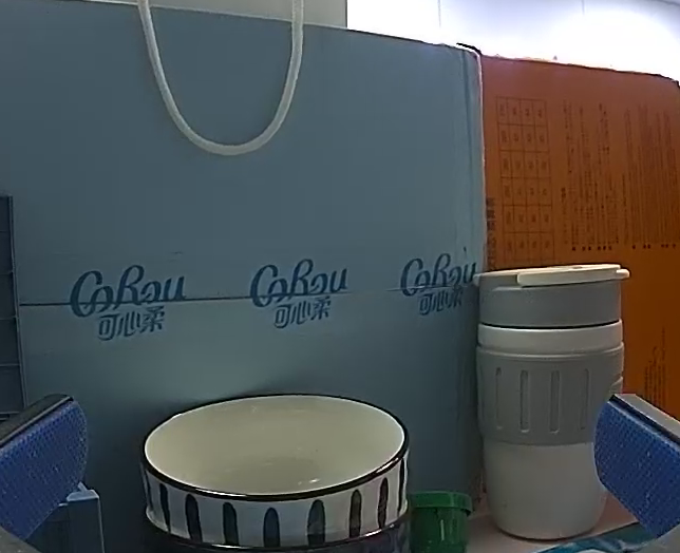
Less than 30 inches between the lens and the spot at (471,550)?
Answer:
yes
How far away does the spot at (528,77) sit from the point where this was shot? (Unit: inches) Roughly is fine.
Answer:
~20 inches
Depth estimate for the spot at (572,334), please. (Unit: inches) Roughly is fine.
Answer:
~15 inches
